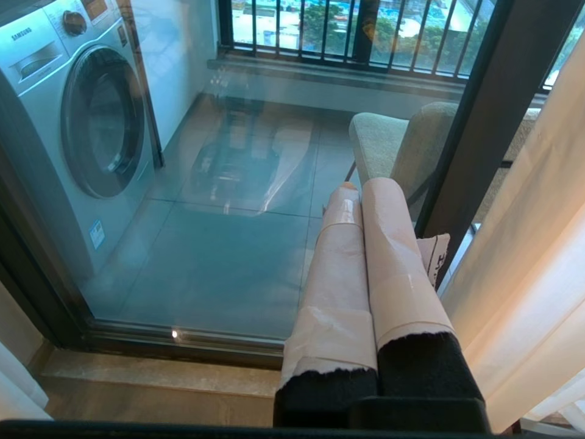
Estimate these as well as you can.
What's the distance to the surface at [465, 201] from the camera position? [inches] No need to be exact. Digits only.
39
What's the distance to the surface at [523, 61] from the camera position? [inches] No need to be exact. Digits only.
30
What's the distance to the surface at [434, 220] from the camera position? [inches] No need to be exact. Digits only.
41
